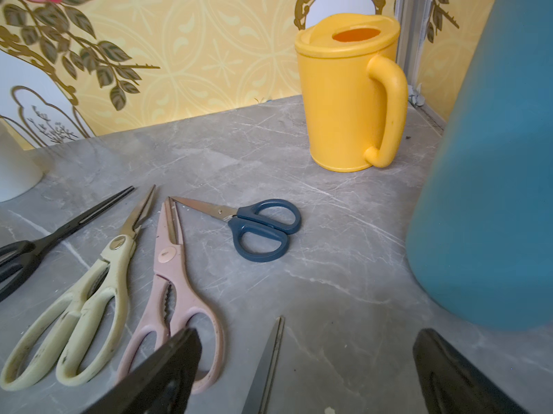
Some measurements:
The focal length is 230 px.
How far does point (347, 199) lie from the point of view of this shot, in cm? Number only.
23.6
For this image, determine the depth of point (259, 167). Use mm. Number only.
301
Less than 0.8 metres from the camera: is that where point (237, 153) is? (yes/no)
Yes
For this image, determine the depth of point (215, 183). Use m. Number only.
0.299
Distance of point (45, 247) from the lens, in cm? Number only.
28.0
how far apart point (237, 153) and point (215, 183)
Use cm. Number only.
5.7
